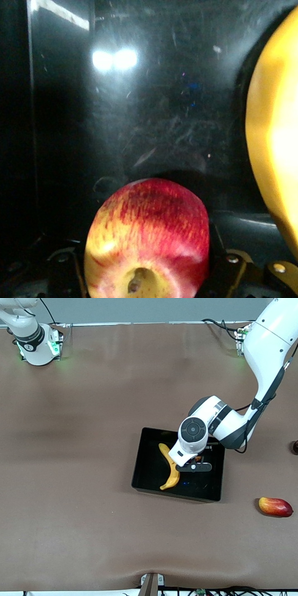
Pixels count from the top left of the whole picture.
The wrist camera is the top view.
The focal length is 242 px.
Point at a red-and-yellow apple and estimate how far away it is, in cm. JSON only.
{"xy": [149, 230], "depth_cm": 11.2}
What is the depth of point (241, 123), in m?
0.150
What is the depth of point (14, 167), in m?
0.158
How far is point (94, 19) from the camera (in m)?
0.144
